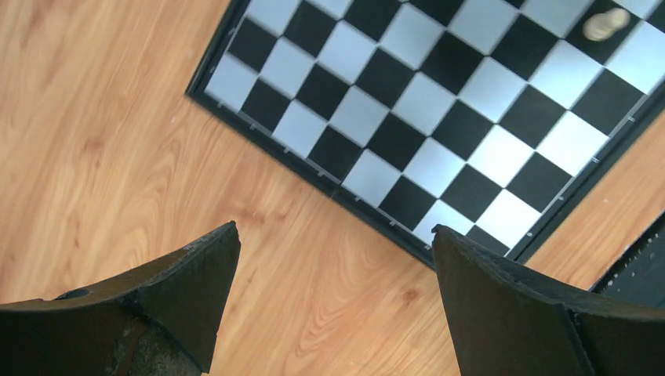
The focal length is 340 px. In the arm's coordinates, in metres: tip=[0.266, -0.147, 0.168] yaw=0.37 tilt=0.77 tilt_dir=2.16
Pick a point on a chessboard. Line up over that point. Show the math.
Chessboard: at (446, 109)
Spot straight below the gripper: (370, 189)
Gap right in the image ≈ 0.057 m
Gap up in the image ≈ 0.065 m
Image right, in the arm's axes = (cos(yaw), sin(yaw)) = (cos(0.37), sin(0.37)) = (0.932, 0.362)
Image up, in the arm's axes = (-sin(yaw), cos(yaw)) = (-0.362, 0.932)
Move = gap right * image right + gap up * image up = 0.057 * (0.932, 0.362) + 0.065 * (-0.362, 0.932) = (0.030, 0.081) m
Target = tip + move = (0.266, -0.147) + (0.030, 0.081) = (0.296, -0.066) m
Distance to move = sqrt(0.030^2 + 0.081^2) = 0.086 m
Lined up before moving (within 0.02 m)? 0.086 >= 0.02, so no
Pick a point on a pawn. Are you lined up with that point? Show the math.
Pawn: at (605, 23)
Spot straight below the gripper: (370, 189)
Gap right in the image ≈ 0.155 m
Gap up in the image ≈ 0.119 m
Image right, in the arm's axes = (cos(yaw), sin(yaw)) = (cos(0.37), sin(0.37)) = (0.932, 0.362)
Image up, in the arm's axes = (-sin(yaw), cos(yaw)) = (-0.362, 0.932)
Move = gap right * image right + gap up * image up = 0.155 * (0.932, 0.362) + 0.119 * (-0.362, 0.932) = (0.101, 0.167) m
Target = tip + move = (0.266, -0.147) + (0.101, 0.167) = (0.367, 0.020) m
Distance to move = sqrt(0.101^2 + 0.167^2) = 0.195 m
Lined up (within 0.02 m)? 0.195 >= 0.02, so no
